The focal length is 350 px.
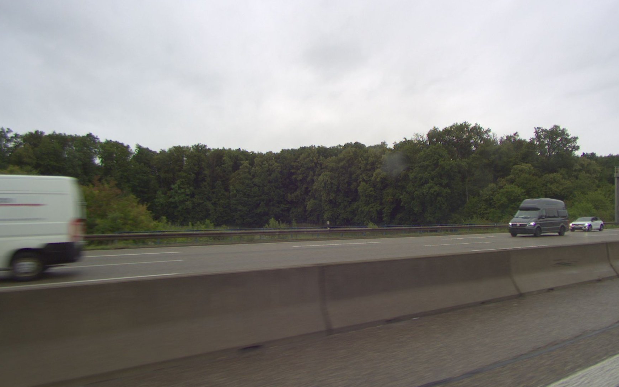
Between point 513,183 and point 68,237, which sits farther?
point 513,183

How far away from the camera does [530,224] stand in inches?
1068

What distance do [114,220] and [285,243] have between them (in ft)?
33.6

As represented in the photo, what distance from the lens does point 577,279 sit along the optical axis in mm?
7215

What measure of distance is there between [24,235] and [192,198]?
3.87 metres

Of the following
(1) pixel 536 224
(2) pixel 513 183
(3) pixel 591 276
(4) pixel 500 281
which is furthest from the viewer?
(2) pixel 513 183

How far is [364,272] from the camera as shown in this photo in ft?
15.5

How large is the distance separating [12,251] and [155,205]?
318 cm

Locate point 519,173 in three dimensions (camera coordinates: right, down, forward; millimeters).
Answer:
(47181, -4329, 77453)

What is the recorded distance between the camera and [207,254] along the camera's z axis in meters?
13.2

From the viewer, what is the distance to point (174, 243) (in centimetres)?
1000

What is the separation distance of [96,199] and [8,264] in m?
2.26

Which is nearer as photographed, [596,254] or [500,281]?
[500,281]

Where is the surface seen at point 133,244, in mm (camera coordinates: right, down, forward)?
(-4708, 1300, 9434)

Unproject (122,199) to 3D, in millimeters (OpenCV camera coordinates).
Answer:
(-4973, 154, 9448)

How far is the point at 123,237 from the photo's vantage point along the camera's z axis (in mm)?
9333

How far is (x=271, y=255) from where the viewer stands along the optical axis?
12.6 meters

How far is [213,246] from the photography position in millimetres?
16954

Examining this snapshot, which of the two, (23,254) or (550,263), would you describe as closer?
(550,263)

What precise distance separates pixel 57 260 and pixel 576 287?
458 inches

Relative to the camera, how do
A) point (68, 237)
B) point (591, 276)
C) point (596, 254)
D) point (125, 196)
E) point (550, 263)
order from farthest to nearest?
point (125, 196), point (68, 237), point (596, 254), point (591, 276), point (550, 263)

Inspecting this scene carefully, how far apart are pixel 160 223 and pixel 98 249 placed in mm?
1585

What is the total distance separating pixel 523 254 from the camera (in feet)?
21.9
